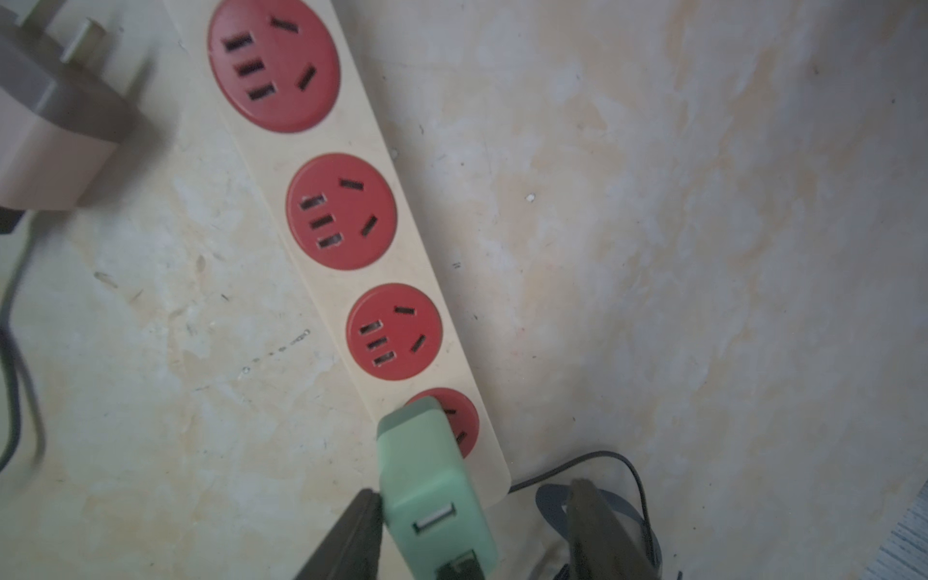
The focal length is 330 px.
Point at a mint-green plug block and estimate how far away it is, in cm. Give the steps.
Location: (427, 471)
Edges: (383, 515), (471, 482)
Size in the image = √((471 - 383)² + (515 - 482)²) = 94 px
Physical size ≈ 2.5 cm
Distance from the camera = focal length × physical size / size in the image = 330 × 2.5 / 94 = 8.8 cm
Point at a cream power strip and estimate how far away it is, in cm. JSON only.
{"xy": [306, 140], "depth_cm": 10.7}
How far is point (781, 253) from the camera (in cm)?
18.6
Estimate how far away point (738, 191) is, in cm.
17.3
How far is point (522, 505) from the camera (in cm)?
19.5
